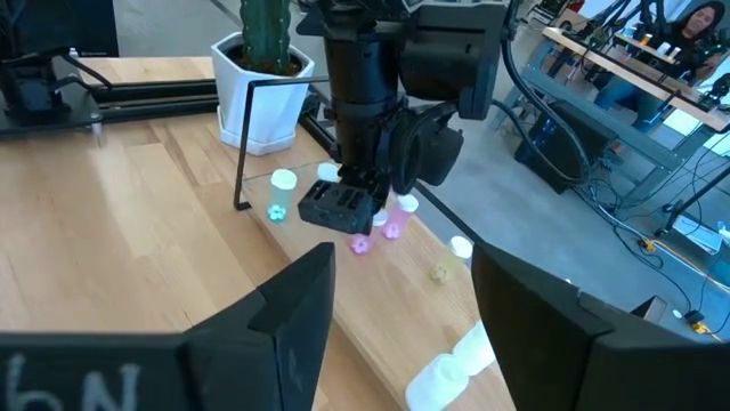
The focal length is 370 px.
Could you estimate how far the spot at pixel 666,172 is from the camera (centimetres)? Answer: approximately 257.8 centimetres
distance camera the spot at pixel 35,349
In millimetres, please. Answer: approximately 34 millimetres
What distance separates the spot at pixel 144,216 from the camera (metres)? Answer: approximately 0.439 metres
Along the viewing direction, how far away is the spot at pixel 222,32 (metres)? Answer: approximately 2.784 metres
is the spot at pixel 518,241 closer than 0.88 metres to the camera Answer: nope
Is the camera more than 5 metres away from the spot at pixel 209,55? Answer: nope
